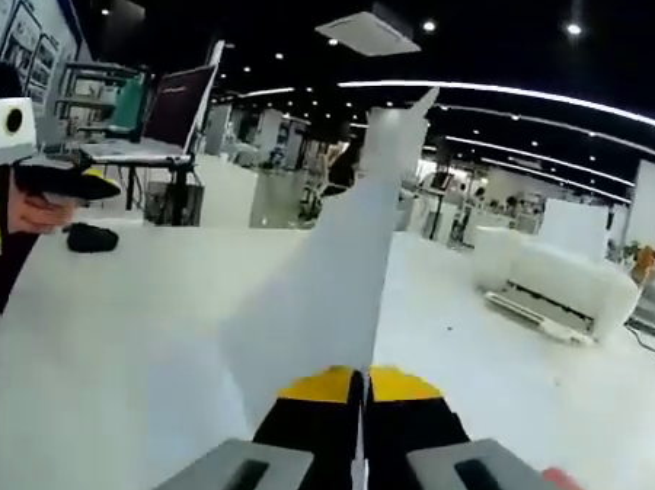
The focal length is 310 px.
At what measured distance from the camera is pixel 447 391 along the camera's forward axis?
29.6 centimetres

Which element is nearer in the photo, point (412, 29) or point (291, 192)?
point (412, 29)

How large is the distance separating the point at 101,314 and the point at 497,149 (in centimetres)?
604.9

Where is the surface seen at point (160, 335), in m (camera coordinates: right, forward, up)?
(-0.181, 0.286, -0.098)

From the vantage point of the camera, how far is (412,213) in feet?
11.699

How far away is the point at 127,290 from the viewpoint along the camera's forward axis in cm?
34.1

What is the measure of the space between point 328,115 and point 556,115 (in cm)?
412.2

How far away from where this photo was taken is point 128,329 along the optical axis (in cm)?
27.4

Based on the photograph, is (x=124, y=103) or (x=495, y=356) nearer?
(x=495, y=356)

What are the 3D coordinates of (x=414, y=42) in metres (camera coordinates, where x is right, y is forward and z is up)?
(0.913, 2.763, 2.248)

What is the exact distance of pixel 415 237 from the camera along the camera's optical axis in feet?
3.683

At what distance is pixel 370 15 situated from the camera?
2371 mm

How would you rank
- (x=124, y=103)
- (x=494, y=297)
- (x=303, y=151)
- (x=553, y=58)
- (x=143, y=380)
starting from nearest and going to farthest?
(x=143, y=380)
(x=494, y=297)
(x=124, y=103)
(x=553, y=58)
(x=303, y=151)

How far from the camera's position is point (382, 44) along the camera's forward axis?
2.976m

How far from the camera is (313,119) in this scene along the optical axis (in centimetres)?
516.8

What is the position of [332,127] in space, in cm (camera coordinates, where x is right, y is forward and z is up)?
(6.1, 497.6, 201.3)

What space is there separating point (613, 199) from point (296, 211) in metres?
6.097

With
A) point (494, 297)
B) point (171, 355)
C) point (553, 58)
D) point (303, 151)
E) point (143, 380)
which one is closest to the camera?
point (143, 380)

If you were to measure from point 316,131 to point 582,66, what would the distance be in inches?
167.67

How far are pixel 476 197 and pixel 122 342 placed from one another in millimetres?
5698

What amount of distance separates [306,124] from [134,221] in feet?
16.569

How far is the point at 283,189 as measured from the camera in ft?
17.377

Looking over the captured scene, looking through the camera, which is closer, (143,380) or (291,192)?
(143,380)
